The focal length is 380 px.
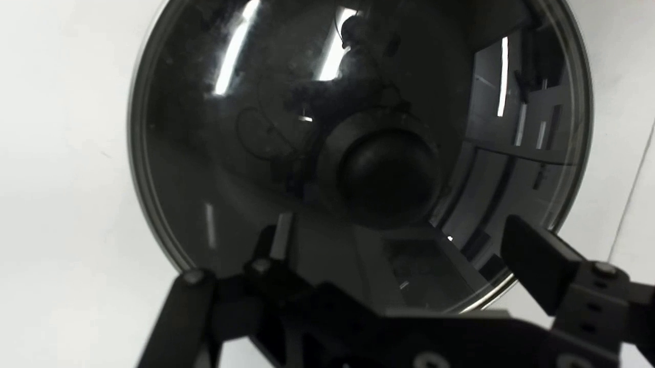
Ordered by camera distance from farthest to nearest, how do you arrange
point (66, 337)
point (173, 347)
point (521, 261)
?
point (66, 337) → point (521, 261) → point (173, 347)

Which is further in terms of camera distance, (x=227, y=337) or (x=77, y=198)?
(x=77, y=198)

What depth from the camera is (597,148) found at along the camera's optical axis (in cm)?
33.7

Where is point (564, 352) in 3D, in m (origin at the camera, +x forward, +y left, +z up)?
(0.075, -0.047, -0.033)

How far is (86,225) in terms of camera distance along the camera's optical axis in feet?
1.05

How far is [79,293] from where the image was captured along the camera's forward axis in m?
0.34

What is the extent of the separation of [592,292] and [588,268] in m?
0.02

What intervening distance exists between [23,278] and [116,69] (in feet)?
0.67

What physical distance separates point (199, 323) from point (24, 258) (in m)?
0.33

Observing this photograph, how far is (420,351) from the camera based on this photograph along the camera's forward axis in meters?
0.07

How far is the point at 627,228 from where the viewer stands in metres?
0.36

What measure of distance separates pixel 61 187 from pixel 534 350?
1.164ft

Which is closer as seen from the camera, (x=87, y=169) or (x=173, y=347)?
(x=173, y=347)

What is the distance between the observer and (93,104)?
0.30 metres

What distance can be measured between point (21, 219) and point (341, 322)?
348 mm

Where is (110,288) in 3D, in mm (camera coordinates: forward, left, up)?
(336, 195, -92)

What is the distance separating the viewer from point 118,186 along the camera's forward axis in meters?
0.32

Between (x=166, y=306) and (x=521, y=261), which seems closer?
(x=166, y=306)

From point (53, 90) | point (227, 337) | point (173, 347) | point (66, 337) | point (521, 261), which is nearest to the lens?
point (173, 347)

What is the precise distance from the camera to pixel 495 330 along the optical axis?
0.302 feet

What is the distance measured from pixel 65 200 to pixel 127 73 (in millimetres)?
120

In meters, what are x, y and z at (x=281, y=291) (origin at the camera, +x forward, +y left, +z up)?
(0.104, 0.013, -0.029)

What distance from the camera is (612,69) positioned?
317mm
